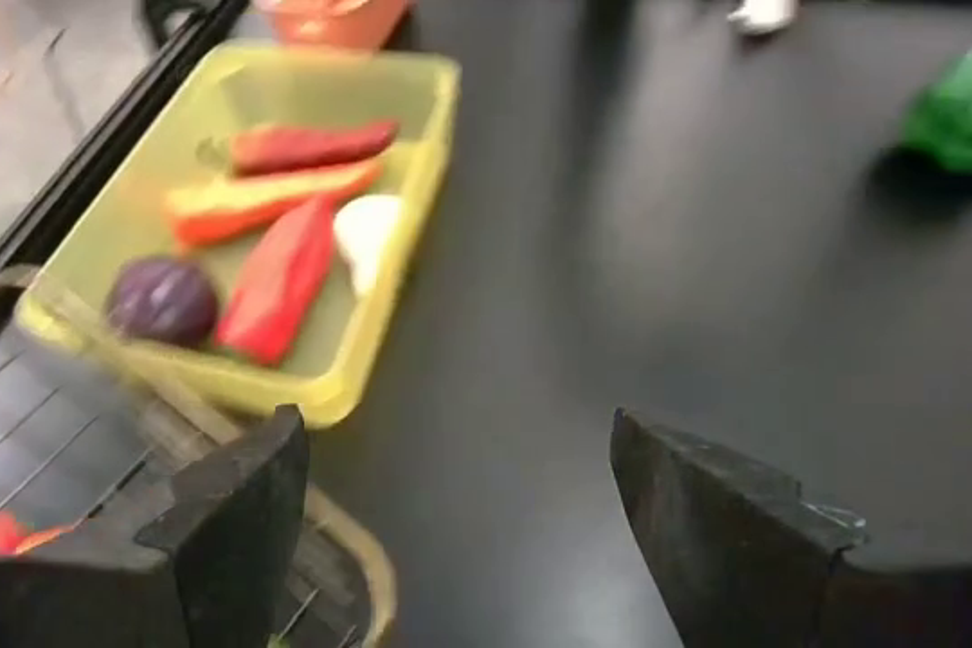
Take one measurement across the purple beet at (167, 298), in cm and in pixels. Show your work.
Physical span ~ 5.7 cm
Edges: (113, 289), (219, 308)
Span in the image = sqrt((219 - 113)**2 + (308 - 289)**2) = 108 px
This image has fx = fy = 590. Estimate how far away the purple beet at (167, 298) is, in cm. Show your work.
Depth = focal length * physical span / span in the image = 590 * 5.7 / 108 = 31.1 cm
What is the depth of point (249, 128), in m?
0.467
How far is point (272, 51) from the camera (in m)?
0.419
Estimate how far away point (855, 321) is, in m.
0.334
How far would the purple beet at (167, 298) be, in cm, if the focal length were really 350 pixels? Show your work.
Depth = focal length * physical span / span in the image = 350 * 5.7 / 108 = 18.5 cm
